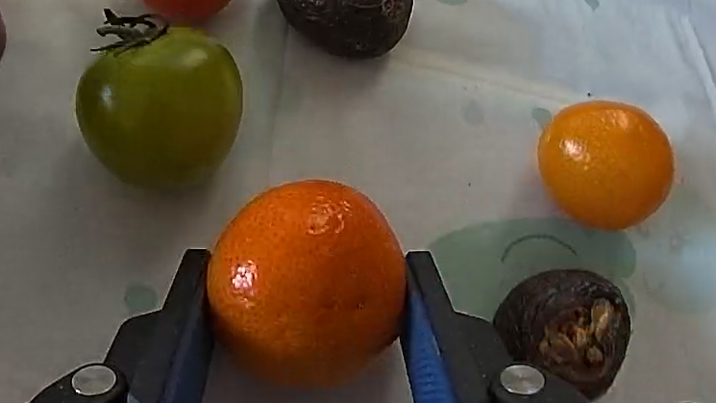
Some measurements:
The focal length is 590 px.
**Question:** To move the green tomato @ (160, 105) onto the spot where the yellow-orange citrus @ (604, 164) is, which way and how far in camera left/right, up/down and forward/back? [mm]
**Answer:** right: 104, down: 14, forward: 16

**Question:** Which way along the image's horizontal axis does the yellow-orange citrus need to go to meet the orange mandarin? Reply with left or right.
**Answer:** left

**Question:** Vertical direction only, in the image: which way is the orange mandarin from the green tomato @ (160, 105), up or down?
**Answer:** down

